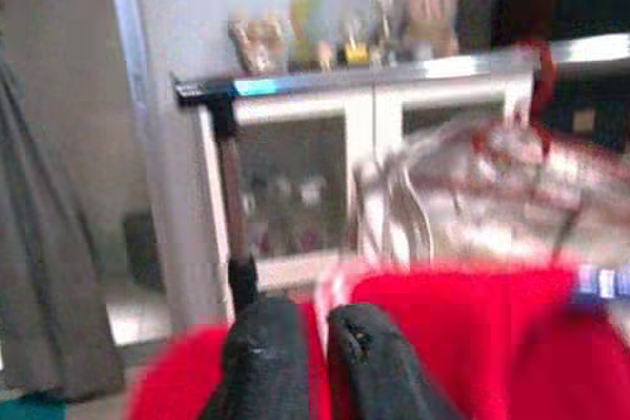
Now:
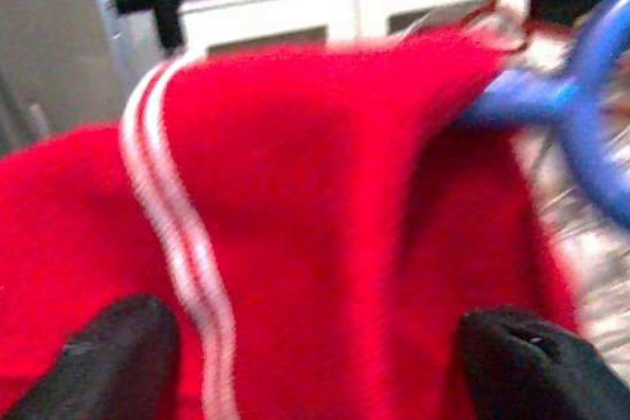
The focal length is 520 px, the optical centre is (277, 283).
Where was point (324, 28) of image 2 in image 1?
[343, 117]
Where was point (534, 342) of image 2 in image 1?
on the gripper
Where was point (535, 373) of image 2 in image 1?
on the gripper
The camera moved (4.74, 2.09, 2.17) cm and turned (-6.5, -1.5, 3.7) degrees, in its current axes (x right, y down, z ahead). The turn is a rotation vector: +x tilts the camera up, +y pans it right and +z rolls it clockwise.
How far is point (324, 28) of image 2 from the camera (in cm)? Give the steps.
Same point in image 1: (343, 117)
Lens distortion: small
Corrected for the turn = (343, 117) rotated by (6.5, 1.5, -3.7) degrees = (347, 44)
Disparity in x = 347 − 324 = 23 px
Pixels from centre = 347 − 277 = 70 px
Depth = (focal length × move right − pixels from centre × move ahead) / disparity = (520 × 4.74 − 70 × 2.17) / 23 = (2464.8 − 151.9) / 23 = 2312.9 / 23 = 100.6 cm
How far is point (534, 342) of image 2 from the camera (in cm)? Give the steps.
Same point in image 1: it moves with the camera, so can't triangulate
Estimated depth ≈ 7.6 cm
